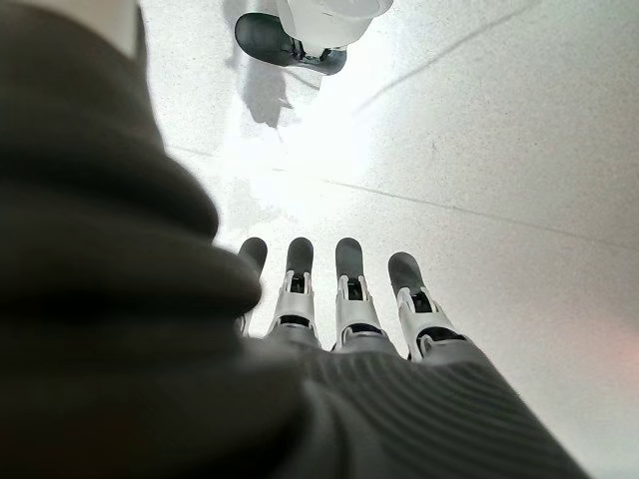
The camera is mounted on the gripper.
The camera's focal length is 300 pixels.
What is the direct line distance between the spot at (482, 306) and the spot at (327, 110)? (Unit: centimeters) Best guess: 53.8 centimeters.
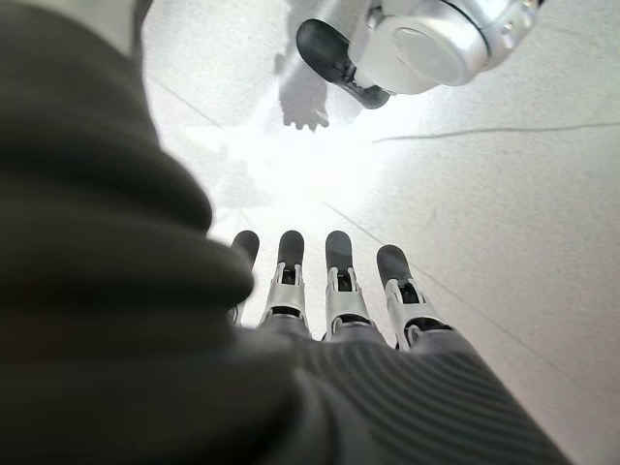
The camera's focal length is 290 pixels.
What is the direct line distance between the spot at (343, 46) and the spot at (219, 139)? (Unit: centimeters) Best guess: 26.2 centimeters.
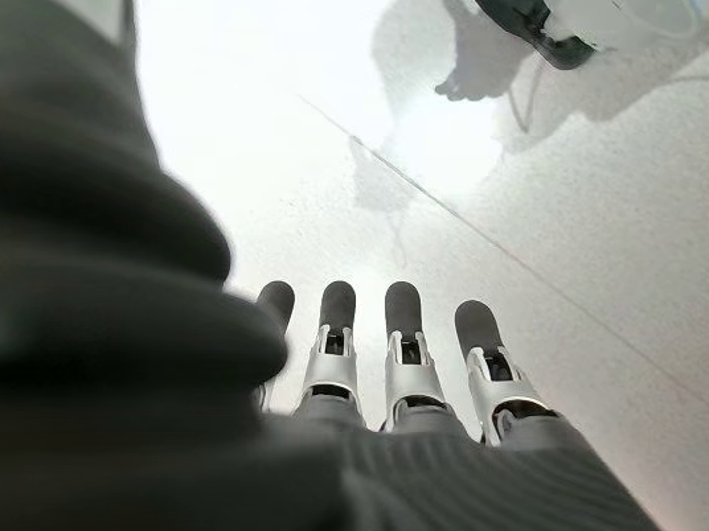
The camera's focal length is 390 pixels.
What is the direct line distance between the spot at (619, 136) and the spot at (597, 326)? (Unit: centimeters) Best guess: 27.5 centimeters.
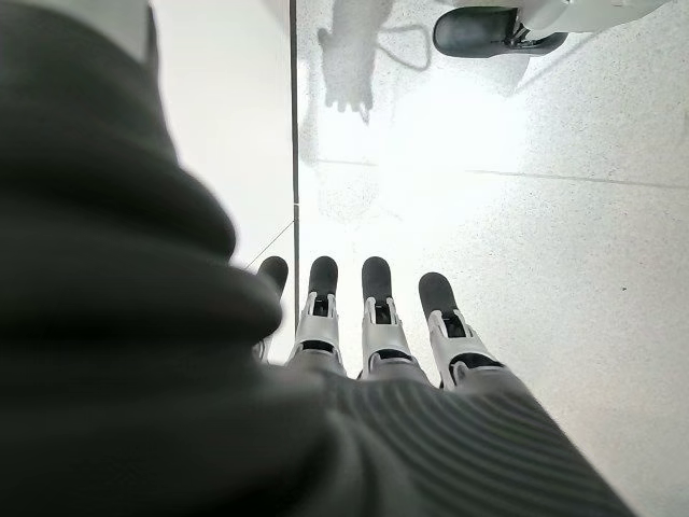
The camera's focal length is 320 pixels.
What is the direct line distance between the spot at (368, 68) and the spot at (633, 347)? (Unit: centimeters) Best guess: 72.1 centimeters.
